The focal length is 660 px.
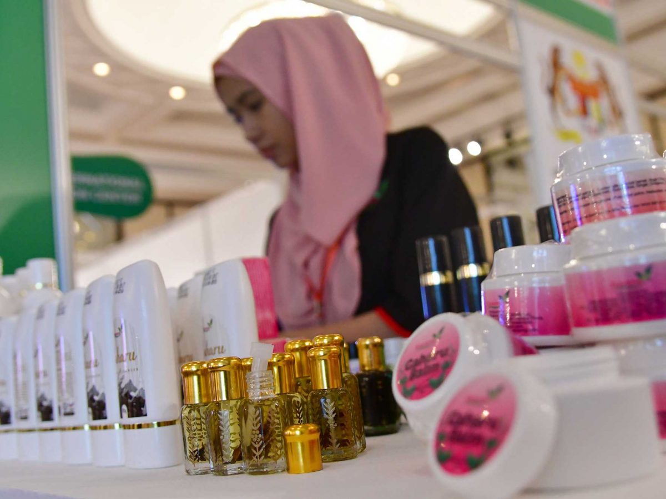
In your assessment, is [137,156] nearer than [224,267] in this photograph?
No

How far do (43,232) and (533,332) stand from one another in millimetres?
809

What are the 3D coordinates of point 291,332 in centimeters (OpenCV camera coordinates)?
(-6, 13, 102)

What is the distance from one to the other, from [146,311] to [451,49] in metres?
1.22

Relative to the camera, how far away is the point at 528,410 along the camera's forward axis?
0.93 ft

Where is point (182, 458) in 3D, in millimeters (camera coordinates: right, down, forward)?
(-127, 178, 556)

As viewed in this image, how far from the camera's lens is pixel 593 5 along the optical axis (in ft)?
6.56

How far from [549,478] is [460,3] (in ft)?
5.89

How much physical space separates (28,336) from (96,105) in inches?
109

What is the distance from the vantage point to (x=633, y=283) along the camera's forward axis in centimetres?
34

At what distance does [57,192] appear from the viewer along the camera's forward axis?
1012 millimetres

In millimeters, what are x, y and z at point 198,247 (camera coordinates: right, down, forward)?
(-526, -8, 2559)

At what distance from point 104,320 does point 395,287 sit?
1.81 ft

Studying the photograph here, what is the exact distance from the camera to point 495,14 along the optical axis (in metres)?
1.81

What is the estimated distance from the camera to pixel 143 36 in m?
2.21

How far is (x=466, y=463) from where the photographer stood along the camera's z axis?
29cm

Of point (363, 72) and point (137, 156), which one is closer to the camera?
point (363, 72)

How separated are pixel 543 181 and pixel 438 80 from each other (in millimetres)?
1810

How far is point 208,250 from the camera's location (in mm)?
2598

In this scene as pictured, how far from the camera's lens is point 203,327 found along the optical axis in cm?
60

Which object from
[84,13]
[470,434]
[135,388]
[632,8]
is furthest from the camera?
[632,8]

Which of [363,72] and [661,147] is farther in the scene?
[661,147]

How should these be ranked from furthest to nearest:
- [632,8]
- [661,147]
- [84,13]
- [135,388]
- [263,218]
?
[661,147], [632,8], [263,218], [84,13], [135,388]
